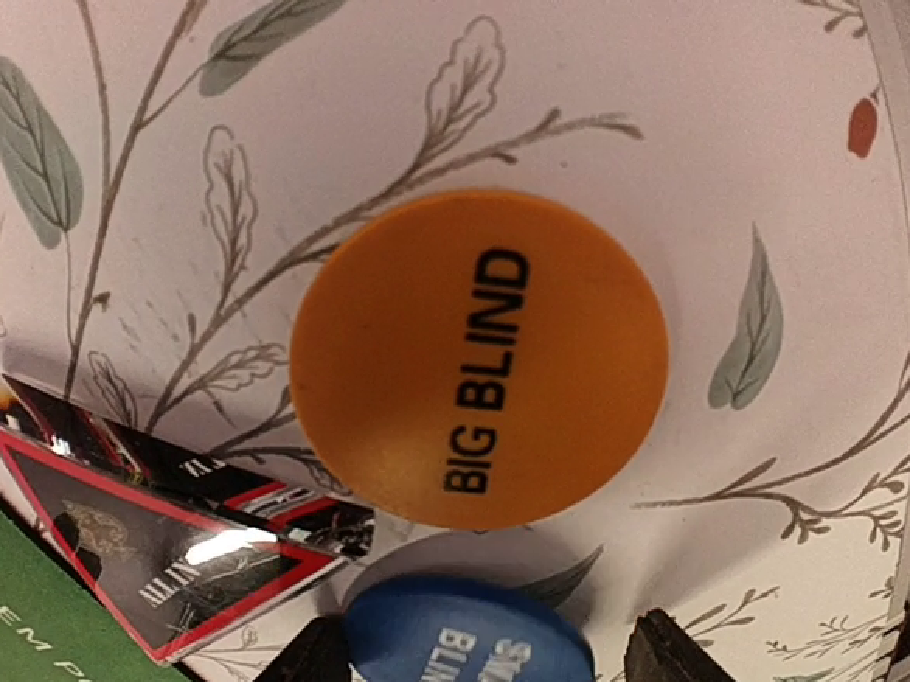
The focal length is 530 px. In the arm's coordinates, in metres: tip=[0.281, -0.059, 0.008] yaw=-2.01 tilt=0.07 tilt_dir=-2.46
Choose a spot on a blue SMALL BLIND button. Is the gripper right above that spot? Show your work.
Blue SMALL BLIND button: at (468, 661)
Where the gripper would land: (488, 640)
Error right in the picture ≈ -0.004 m
Error up in the picture ≈ 0.001 m
Picture right, in the arm's axes = (cos(yaw), sin(yaw)) = (cos(-2.01), sin(-2.01)) = (-0.425, -0.905)
Picture up, in the arm's axes = (-sin(yaw), cos(yaw)) = (0.905, -0.425)
Move = error right · picture right + error up · picture up = -0.004 · (-0.425, -0.905) + 0.001 · (0.905, -0.425) = (0.003, 0.003) m
Target = tip + move = (0.281, -0.059) + (0.003, 0.003) = (0.284, -0.056) m
Distance to move = √(0.003² + 0.003²) = 0.004 m
Lined up (within 0.02 m)? 0.004 < 0.02, so yes
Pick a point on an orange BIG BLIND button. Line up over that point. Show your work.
Orange BIG BLIND button: at (479, 358)
Where the gripper would land: (488, 640)
Error right in the picture ≈ 0.000 m
Error up in the picture ≈ 0.062 m
Picture right, in the arm's axes = (cos(yaw), sin(yaw)) = (cos(-2.01), sin(-2.01)) = (-0.425, -0.905)
Picture up, in the arm's axes = (-sin(yaw), cos(yaw)) = (0.905, -0.425)
Move = error right · picture right + error up · picture up = 0.000 · (-0.425, -0.905) + 0.062 · (0.905, -0.425) = (0.056, -0.026) m
Target = tip + move = (0.281, -0.059) + (0.056, -0.026) = (0.337, -0.085) m
Distance to move = √(0.056² + (-0.026)²) = 0.062 m
Lined up already (within 0.02 m)? 0.062 ≥ 0.02, so no
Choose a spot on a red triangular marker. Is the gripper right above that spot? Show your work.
Red triangular marker: at (152, 544)
Where the gripper would land: (488, 640)
Error right in the picture ≈ -0.052 m
Error up in the picture ≈ 0.035 m
Picture right, in the arm's axes = (cos(yaw), sin(yaw)) = (cos(-2.01), sin(-2.01)) = (-0.425, -0.905)
Picture up, in the arm's axes = (-sin(yaw), cos(yaw)) = (0.905, -0.425)
Move = error right · picture right + error up · picture up = -0.052 · (-0.425, -0.905) + 0.035 · (0.905, -0.425) = (0.054, 0.032) m
Target = tip + move = (0.281, -0.059) + (0.054, 0.032) = (0.335, -0.027) m
Distance to move = √(0.054² + 0.032²) = 0.063 m
Lined up (within 0.02 m)? 0.063 ≥ 0.02, so no
